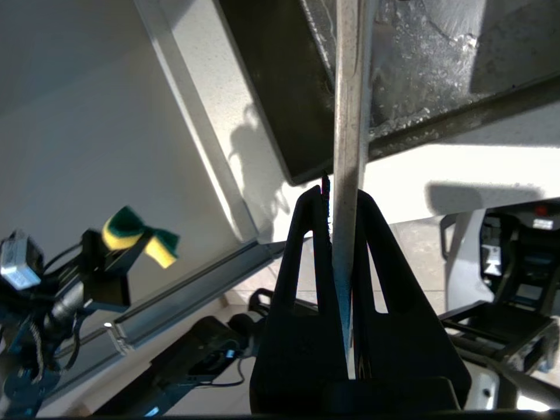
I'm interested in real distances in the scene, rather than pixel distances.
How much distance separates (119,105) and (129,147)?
89 mm

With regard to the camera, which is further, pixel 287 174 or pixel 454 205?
pixel 287 174

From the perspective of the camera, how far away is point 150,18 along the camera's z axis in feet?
2.72

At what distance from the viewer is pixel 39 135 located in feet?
2.24

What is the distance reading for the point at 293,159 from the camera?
0.72 m

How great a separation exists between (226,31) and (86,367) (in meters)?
0.66

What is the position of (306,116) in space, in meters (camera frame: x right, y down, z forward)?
(0.054, -0.188, 0.755)

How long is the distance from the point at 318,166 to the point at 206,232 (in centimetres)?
29.7

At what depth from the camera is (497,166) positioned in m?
0.45

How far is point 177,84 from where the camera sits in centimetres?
84.0

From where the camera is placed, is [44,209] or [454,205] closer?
[454,205]

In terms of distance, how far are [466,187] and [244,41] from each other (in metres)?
0.47

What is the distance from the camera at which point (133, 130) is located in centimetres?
78.6

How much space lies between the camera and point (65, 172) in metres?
0.70

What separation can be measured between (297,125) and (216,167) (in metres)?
0.23

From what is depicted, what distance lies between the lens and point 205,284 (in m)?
0.83

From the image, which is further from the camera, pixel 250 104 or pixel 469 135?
pixel 250 104

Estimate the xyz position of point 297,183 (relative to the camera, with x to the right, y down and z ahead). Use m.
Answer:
(0.033, -0.051, 0.721)

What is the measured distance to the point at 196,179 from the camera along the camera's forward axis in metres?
0.85

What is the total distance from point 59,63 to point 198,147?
29.9 centimetres

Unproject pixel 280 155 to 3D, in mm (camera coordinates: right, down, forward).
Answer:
(1, -103, 713)
